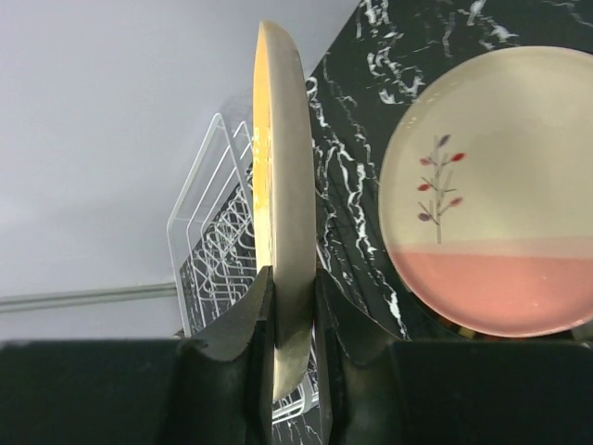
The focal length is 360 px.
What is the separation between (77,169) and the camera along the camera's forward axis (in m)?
0.556

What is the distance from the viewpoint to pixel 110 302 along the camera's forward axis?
3.253 feet

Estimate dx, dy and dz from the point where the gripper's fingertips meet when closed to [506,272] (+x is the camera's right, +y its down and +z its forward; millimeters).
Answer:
(151, 14, 111)

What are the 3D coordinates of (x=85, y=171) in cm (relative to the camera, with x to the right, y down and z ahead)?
(-33.7, -8.7, 56.6)

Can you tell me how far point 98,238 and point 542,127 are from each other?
0.780m

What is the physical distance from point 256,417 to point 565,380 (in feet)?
0.159

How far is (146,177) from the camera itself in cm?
62.1

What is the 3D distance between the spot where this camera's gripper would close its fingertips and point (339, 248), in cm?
32.7

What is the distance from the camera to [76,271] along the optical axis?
33.36 inches

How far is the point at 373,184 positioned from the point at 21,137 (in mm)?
464

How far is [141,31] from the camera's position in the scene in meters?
0.400

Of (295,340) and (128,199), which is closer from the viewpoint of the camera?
(295,340)

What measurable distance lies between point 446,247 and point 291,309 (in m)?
0.215

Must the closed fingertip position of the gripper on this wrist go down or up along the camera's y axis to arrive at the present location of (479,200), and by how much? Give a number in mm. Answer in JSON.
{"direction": "up", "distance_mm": 39}

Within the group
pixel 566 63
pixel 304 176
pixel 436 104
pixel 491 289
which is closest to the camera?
pixel 304 176

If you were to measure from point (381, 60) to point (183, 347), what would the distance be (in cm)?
44.2

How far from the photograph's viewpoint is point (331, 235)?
486 mm

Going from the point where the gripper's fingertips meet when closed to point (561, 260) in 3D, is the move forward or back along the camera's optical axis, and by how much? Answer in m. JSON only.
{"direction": "forward", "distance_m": 0.079}

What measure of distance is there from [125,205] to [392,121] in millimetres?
515

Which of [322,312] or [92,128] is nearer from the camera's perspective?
[322,312]

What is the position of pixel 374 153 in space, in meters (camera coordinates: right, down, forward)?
(0.087, -0.085, 0.423)

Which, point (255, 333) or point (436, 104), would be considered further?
point (436, 104)

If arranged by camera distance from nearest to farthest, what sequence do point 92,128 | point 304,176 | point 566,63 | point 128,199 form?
1. point 304,176
2. point 566,63
3. point 92,128
4. point 128,199

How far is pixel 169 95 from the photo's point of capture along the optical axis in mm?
486

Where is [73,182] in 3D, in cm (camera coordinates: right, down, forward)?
(-36.4, -7.1, 57.8)

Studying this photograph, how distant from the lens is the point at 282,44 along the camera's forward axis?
0.473 ft

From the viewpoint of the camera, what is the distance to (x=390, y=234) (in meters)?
0.346
